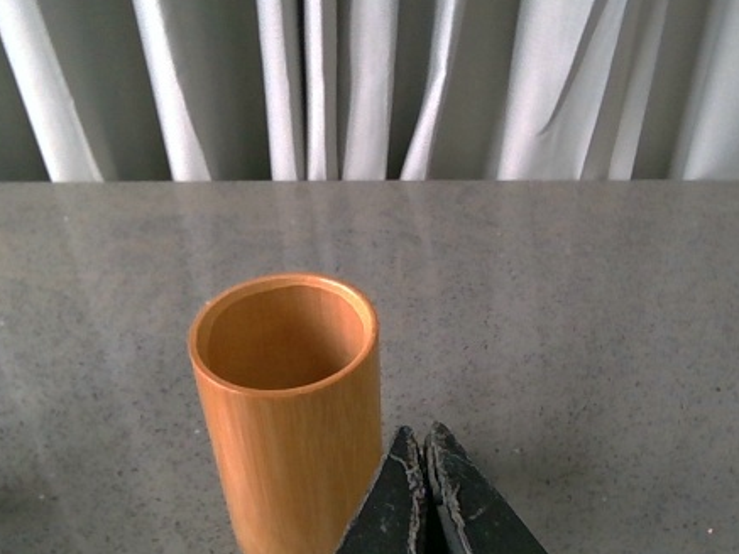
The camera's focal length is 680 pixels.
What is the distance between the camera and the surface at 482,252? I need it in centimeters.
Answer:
~57 centimeters
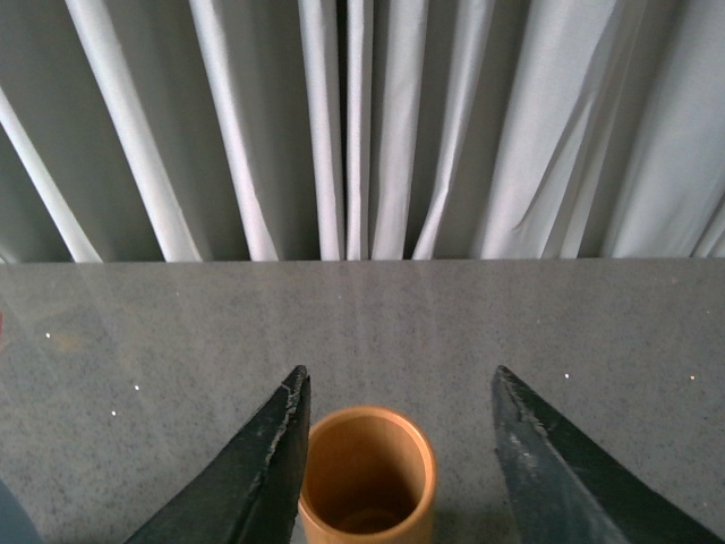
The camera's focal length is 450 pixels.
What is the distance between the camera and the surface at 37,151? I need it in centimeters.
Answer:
~55 centimeters
